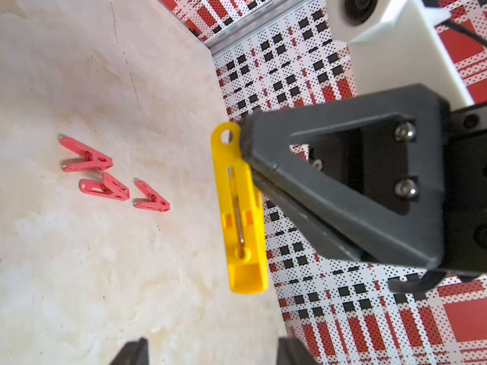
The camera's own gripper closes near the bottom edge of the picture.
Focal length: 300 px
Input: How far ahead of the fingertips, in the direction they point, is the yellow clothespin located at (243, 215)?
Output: roughly 0.7 in
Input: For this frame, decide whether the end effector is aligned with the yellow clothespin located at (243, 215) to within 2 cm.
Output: no
